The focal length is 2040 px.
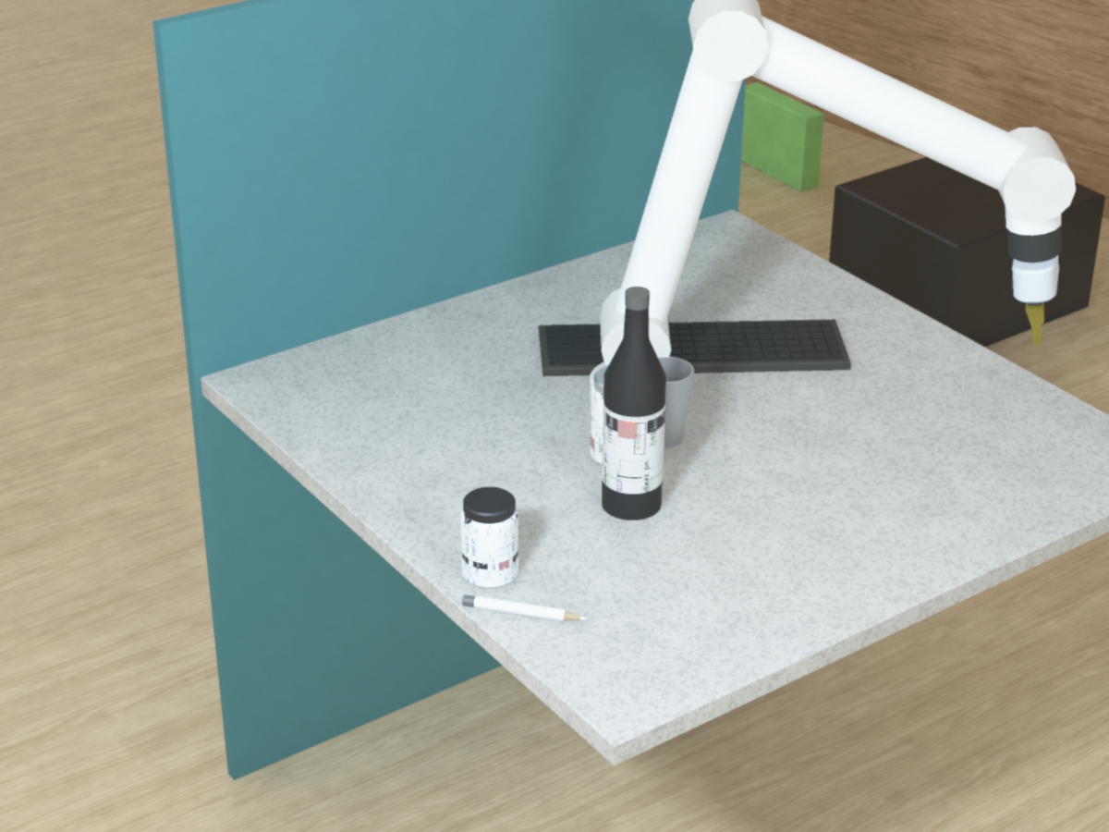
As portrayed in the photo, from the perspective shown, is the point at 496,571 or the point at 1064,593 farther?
the point at 1064,593

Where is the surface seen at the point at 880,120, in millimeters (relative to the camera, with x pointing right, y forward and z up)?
(410, 2569, 371)

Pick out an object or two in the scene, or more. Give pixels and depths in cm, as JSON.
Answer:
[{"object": "jar", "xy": [490, 537], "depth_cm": 237.9}, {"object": "marker", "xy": [518, 608], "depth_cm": 237.0}]

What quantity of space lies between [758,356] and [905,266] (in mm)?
1601

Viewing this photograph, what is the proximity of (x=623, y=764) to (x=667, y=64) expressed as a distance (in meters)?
1.102

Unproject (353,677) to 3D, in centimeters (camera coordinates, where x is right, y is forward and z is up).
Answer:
(-32.2, 327.8, -41.9)

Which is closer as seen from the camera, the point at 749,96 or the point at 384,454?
the point at 384,454

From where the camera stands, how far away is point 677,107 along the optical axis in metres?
2.580

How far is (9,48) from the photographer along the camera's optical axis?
596.6 centimetres

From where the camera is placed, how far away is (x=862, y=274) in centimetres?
451.2

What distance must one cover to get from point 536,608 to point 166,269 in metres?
2.599

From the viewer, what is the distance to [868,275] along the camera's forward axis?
449.8cm

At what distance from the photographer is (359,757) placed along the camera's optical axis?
10.724ft

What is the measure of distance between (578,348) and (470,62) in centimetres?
43.2

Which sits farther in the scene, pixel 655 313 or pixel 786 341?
pixel 786 341

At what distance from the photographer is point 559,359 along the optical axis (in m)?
2.866

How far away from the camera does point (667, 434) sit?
2.681 m

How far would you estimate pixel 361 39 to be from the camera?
2769mm
